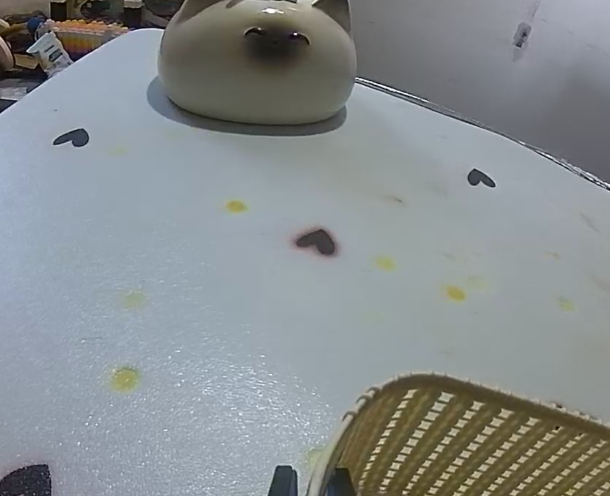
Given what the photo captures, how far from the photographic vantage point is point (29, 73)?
889 mm

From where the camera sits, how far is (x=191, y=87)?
0.456 metres

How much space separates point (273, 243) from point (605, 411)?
0.258 m

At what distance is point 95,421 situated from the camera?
252 mm

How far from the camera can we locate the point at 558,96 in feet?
3.724

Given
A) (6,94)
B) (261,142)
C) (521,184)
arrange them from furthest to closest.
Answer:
(6,94) → (521,184) → (261,142)

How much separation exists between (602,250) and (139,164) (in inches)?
16.38

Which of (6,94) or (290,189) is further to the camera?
(6,94)

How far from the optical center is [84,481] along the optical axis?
0.227m

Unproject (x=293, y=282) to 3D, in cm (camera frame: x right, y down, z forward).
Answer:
(-0.7, 2.2, 35.0)

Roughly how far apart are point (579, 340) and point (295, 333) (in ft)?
0.711

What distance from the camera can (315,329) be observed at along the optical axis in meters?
0.325

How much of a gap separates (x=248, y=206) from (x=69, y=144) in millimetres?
164

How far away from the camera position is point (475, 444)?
0.197 m

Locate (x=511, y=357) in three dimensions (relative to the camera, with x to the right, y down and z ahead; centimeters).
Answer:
(13.8, 6.9, 34.1)

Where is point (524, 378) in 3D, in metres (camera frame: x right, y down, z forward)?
(0.143, 0.081, 0.329)

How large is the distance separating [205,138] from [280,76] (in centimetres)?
8.2

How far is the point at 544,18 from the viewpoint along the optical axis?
1048 mm

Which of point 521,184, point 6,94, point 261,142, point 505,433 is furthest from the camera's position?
point 6,94

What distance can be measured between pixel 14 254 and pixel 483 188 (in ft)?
1.289

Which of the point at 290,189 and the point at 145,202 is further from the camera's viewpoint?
the point at 290,189

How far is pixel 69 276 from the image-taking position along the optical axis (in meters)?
0.318
